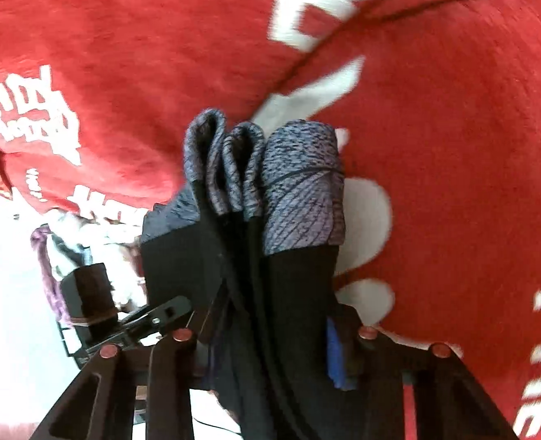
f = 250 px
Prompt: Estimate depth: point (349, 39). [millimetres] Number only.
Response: 123

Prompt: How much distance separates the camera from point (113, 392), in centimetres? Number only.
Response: 5.0

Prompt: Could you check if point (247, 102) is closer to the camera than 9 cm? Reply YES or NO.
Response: NO.

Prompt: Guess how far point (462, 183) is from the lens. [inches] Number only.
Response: 3.5

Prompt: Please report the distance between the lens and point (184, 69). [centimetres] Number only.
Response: 13.2

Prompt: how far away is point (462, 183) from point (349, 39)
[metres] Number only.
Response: 0.109

